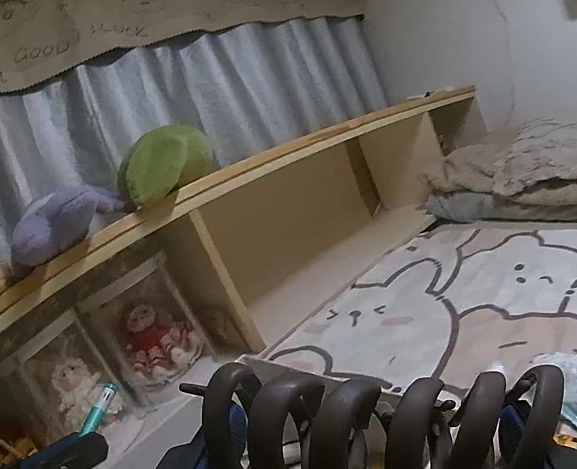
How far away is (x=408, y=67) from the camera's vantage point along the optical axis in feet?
4.368

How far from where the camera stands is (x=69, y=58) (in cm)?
76.0

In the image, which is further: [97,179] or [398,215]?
[398,215]

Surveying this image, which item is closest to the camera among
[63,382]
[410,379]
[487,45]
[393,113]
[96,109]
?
[410,379]

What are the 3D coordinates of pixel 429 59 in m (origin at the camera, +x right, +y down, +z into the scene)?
(0.447, -0.618, 1.262)

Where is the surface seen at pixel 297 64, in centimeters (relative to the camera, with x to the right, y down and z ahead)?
(0.7, -51.4, 116.6)

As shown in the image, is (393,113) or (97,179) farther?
(393,113)

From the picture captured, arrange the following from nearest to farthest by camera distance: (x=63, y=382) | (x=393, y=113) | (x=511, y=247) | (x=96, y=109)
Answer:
1. (x=63, y=382)
2. (x=511, y=247)
3. (x=96, y=109)
4. (x=393, y=113)

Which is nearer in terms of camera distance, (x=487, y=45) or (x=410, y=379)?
(x=410, y=379)

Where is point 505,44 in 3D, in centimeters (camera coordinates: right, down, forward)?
(62.5, -62.2, 105.2)

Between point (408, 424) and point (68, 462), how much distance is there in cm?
20.1

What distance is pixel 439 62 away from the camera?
124.2 centimetres

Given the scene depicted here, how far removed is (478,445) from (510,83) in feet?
4.309

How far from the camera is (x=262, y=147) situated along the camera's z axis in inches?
41.84

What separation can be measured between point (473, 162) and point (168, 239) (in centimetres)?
70.4

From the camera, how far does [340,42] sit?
128.8cm

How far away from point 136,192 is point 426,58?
1.127 m

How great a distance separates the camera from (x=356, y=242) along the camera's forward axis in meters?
1.017

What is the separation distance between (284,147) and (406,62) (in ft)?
2.866

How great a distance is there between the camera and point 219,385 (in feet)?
0.297

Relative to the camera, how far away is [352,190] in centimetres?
117.8

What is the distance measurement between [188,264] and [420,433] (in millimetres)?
611

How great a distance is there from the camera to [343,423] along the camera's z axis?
3.00 inches
